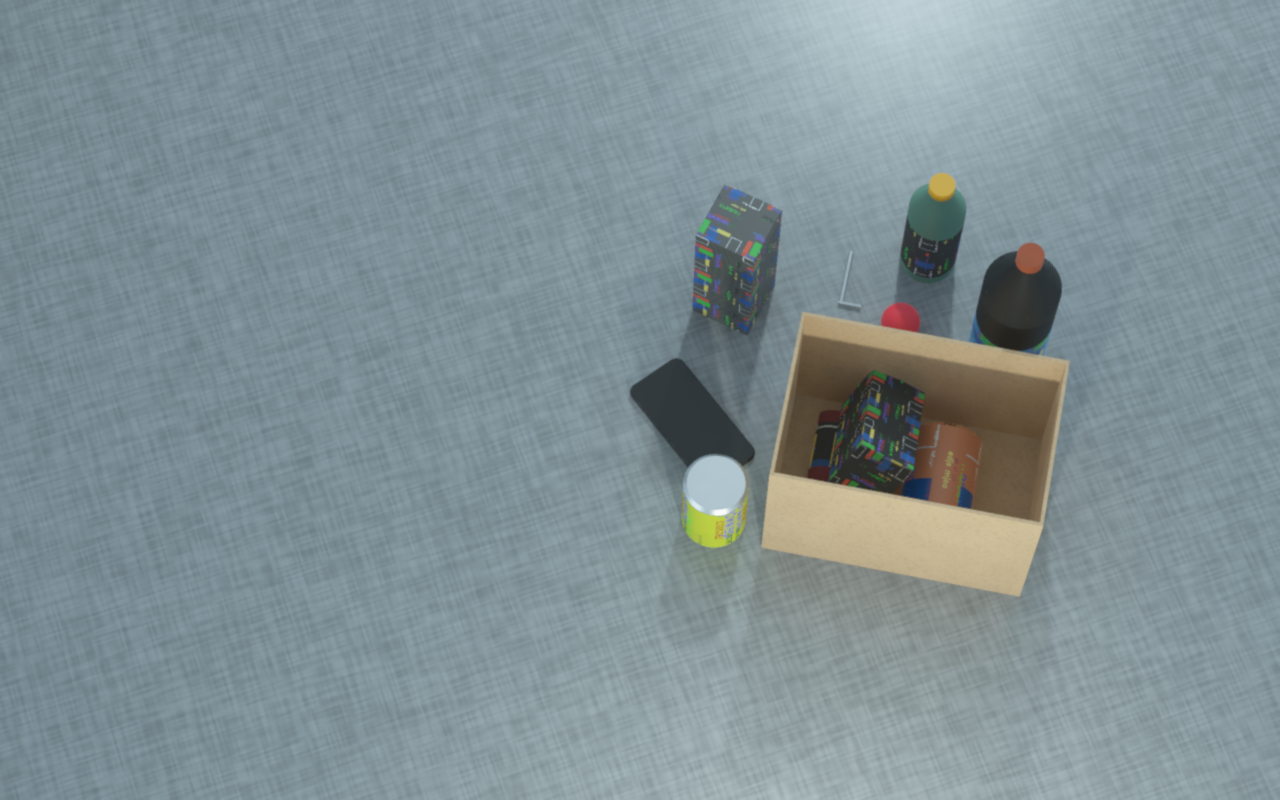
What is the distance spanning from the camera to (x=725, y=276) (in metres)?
3.606

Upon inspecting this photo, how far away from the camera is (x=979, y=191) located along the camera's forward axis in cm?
379.8

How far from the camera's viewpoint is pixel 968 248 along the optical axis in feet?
12.359

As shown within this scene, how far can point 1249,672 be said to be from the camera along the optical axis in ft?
11.661

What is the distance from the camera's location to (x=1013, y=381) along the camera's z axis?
3535 mm

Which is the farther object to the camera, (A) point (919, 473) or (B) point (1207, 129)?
(B) point (1207, 129)

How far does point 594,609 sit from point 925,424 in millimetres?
433

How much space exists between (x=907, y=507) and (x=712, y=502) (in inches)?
9.14

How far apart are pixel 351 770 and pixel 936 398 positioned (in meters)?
0.790

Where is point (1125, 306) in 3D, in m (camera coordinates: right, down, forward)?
(0.577, -0.111, 3.737)

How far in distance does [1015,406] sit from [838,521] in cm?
26.5

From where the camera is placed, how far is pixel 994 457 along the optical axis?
3.655 meters

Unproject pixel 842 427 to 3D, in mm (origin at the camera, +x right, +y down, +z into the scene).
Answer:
(231, 31, 3589)

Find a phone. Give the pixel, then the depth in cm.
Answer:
[689, 415], 366.9 cm

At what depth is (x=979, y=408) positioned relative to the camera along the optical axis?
3619mm

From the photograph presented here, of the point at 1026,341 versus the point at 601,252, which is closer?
the point at 1026,341

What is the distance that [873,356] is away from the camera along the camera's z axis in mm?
3549

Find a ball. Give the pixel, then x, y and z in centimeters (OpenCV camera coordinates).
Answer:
[901, 317], at (30.6, -9.7, 367.9)
